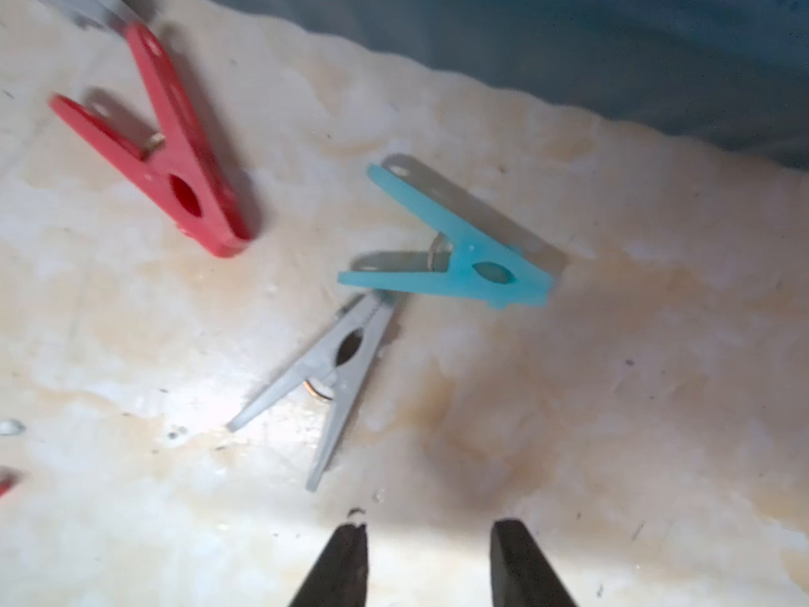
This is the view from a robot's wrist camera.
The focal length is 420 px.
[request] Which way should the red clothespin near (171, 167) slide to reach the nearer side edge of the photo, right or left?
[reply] Left.
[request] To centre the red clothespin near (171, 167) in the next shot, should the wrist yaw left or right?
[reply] Left.
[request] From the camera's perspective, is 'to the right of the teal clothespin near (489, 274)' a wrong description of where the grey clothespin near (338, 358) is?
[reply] Yes.
